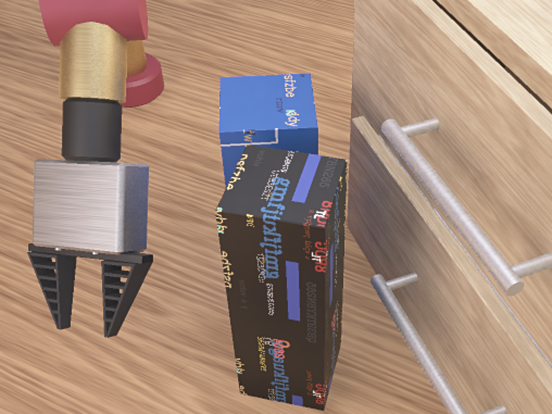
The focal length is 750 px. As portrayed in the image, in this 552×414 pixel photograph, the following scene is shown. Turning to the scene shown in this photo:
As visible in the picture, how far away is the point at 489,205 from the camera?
445mm

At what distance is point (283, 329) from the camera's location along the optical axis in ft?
1.770

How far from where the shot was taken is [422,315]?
0.598m

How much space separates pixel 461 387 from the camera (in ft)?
1.835

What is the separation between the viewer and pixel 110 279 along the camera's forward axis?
1.757 feet

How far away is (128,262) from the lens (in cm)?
52.3

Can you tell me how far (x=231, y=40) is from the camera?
1.019 meters

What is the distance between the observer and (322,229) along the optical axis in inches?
18.04

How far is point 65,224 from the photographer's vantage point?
0.536 meters
